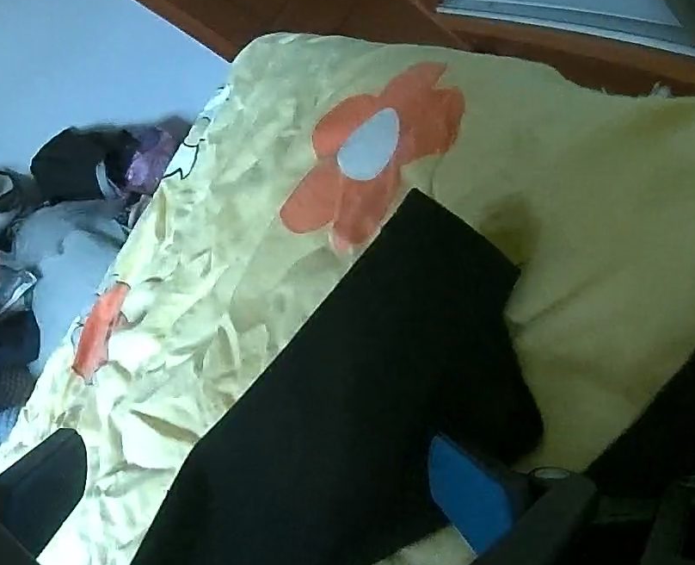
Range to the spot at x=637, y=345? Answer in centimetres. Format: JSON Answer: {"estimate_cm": 11.5}
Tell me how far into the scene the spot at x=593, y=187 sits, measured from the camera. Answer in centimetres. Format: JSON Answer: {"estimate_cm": 14.1}
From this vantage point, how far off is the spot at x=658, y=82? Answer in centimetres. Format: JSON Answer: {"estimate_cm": 74.7}
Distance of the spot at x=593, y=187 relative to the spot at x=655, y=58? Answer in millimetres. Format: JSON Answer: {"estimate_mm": 712}
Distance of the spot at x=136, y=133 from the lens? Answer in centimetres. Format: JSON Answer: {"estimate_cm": 208.5}
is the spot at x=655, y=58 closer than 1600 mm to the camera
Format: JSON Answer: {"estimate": true}
